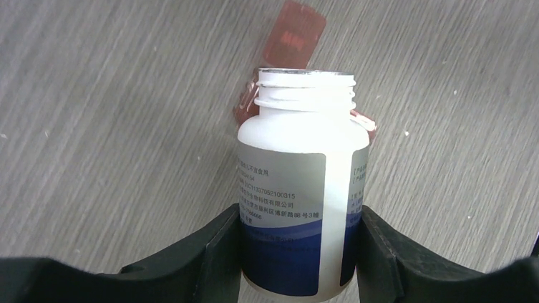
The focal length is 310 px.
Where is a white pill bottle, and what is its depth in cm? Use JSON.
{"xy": [302, 141], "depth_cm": 9.9}
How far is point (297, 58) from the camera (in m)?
0.19
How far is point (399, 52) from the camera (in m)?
0.23
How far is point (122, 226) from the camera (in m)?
0.20
